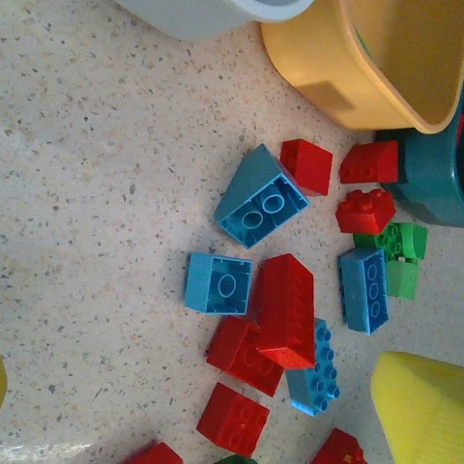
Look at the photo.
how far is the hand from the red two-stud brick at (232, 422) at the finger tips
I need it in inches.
6.1
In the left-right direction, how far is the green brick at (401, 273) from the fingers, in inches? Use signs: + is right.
7.3
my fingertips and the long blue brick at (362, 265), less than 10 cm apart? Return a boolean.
false
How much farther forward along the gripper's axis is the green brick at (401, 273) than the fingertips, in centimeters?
20.9
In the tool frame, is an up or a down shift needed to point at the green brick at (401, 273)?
down
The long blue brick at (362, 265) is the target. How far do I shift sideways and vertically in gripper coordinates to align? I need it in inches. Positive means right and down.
[5.3, 3.2]
